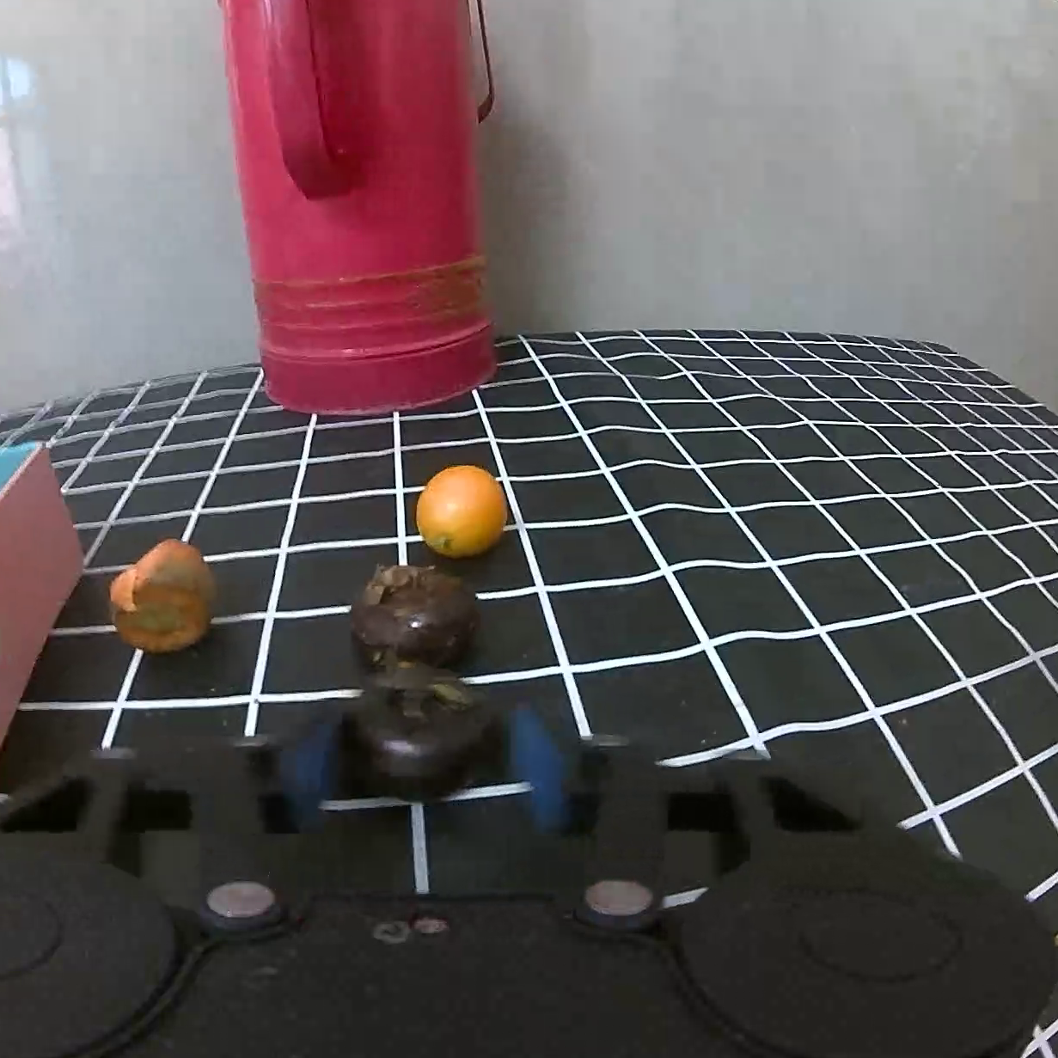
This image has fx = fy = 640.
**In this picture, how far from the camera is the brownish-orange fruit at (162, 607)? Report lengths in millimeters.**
~184 mm.

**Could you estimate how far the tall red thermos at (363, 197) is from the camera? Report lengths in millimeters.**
~280 mm.

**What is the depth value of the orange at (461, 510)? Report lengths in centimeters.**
~21.6 cm.

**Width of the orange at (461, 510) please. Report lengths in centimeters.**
~3.2 cm.

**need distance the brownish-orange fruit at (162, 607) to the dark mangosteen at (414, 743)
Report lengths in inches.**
~3.8 in.

